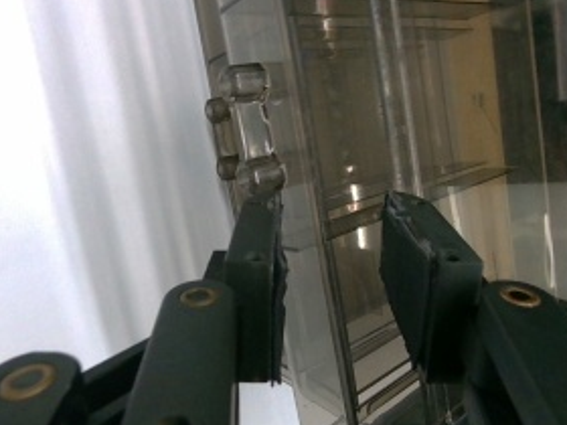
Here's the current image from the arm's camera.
If I'm looking through this camera, how far away is the surface at 79,217? Answer in inches. Number only. Answer: 6.9
the depth at the surface at 428,47? Answer in inches. Number only. Answer: 8.1
Out of the surface at 468,318 and the surface at 537,205, which one is the farther away? Answer: surface at 537,205
From this vantage point, how far off is the surface at 142,81? Answer in inches. Number only. Answer: 7.4
